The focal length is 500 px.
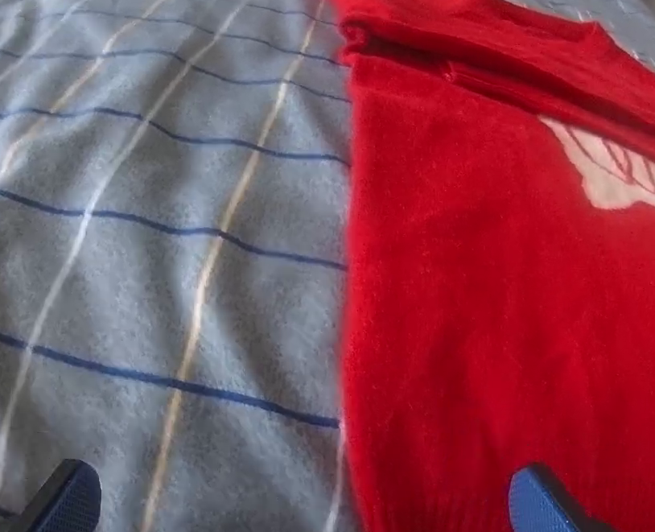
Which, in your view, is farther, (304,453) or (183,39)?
(183,39)

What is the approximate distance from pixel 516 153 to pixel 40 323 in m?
0.21

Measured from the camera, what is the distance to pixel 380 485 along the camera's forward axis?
0.386ft

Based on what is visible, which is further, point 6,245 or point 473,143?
point 473,143

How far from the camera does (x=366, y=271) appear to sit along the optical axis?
0.15 m

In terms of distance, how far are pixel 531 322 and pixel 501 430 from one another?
4.1 cm

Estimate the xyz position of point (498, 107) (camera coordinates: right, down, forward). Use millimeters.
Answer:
(90, -85, 244)

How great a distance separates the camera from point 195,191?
16.9 cm

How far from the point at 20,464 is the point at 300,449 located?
0.260ft

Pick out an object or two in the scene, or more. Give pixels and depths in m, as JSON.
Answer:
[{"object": "red knitted sweater", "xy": [573, 304], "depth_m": 0.163}, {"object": "grey-blue checked quilt", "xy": [3, 208], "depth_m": 0.148}]

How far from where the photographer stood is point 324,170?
188 mm

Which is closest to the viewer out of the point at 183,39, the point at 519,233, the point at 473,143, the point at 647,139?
the point at 519,233

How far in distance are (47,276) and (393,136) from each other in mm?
141

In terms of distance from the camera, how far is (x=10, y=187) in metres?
0.15

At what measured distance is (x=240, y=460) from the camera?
0.12m

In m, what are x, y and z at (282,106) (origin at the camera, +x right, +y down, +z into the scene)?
(-0.019, -0.071, 0.212)

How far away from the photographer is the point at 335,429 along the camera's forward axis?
0.13 m

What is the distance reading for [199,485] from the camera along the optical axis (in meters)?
0.12
